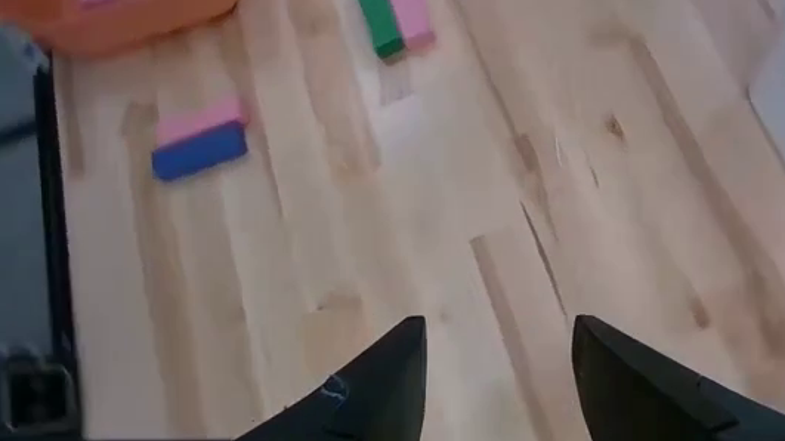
Operator: If the end effector should aim straight at the blue block at x=209, y=150, what in-plane move is needed? Roughly is fine.
Robot: Left: 22 centimetres, up: 0 centimetres
Operator: Left/right offset of the green block at x=386, y=34 with respect to the end effector? Roughly is fine.
Robot: Left: 7 centimetres
Operator: Does pointing the jaws straight at the green block at x=386, y=34 require an upward or a downward shift in the gripper camera image?
Robot: Up
Operator: What's the remaining forward stroke to the green block at x=386, y=34? Roughly is fine.
Robot: 33 centimetres
